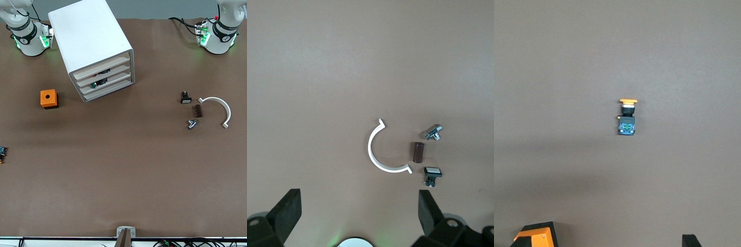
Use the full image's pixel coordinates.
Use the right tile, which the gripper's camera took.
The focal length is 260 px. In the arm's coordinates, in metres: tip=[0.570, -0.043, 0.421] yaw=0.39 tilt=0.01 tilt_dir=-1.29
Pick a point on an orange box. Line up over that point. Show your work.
Orange box: pixel (540, 244)
Where the gripper would land: (617, 149)
Gap right in the picture ≈ -0.169 m
Gap up in the picture ≈ -0.199 m
Picture right, in the arm's axes = (cos(yaw), sin(yaw)) = (cos(0.39), sin(0.39)) = (0.925, 0.380)
Picture up, in the arm's axes = (-sin(yaw), cos(yaw)) = (-0.380, 0.925)
Move = gap right * picture right + gap up * picture up = -0.169 * (0.925, 0.380) + (-0.199) * (-0.380, 0.925) = (-0.081, -0.248) m
Goal = tip + move = (0.570, -0.043) + (-0.081, -0.248) = (0.489, -0.291) m
Distance to move = sqrt((-0.081)^2 + (-0.248)^2) = 0.261 m
Lined up already (within 0.02 m)? 0.261 >= 0.02, so no
